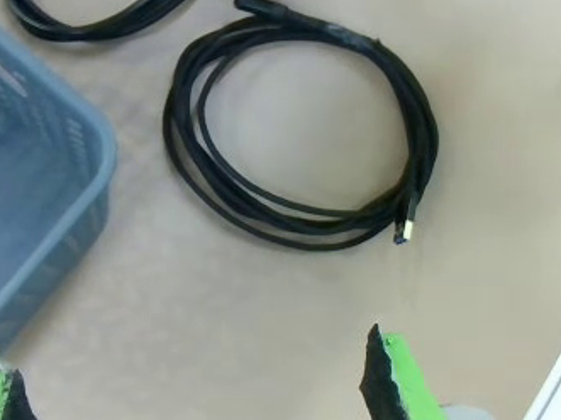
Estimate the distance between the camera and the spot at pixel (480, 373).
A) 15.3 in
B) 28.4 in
A)
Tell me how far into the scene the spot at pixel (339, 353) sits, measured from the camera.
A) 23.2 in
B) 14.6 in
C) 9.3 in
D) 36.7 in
B)
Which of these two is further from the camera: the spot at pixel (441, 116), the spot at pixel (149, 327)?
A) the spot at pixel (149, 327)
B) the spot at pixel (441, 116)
B)
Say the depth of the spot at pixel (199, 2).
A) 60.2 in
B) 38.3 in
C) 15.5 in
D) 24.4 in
C)
